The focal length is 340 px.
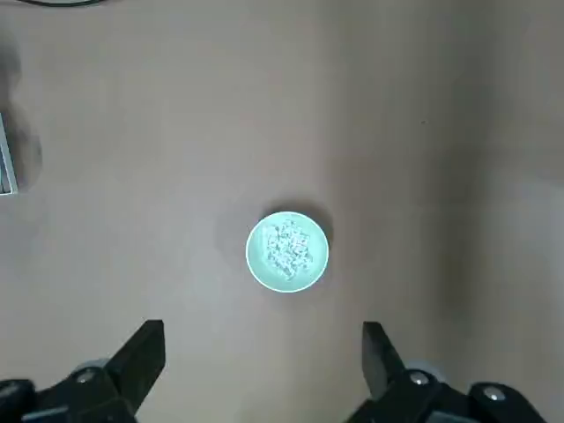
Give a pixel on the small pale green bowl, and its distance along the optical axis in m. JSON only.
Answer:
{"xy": [251, 265], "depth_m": 0.569}

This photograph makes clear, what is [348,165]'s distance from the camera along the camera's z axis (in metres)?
0.592

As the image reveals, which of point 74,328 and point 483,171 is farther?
point 74,328

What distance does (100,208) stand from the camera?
1.993ft

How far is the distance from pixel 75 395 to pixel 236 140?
0.532 meters

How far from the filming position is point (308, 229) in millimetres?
582

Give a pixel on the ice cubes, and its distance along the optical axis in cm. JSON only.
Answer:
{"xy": [290, 249], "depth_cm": 59.6}

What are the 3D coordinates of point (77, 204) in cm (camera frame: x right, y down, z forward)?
(-36.8, -2.1, 60.7)

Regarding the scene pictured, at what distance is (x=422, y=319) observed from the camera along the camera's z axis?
62.0cm

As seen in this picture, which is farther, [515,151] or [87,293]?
[87,293]

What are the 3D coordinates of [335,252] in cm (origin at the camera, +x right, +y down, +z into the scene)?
(9.2, 6.4, 61.0)

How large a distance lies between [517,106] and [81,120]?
0.750 m

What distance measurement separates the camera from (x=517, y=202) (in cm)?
59.5

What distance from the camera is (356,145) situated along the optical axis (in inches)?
23.15

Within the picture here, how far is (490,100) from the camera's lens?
57.6 centimetres

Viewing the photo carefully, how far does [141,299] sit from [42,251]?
19.9 centimetres

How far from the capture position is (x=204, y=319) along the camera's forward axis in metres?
0.629

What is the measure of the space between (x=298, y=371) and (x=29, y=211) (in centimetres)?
57.0
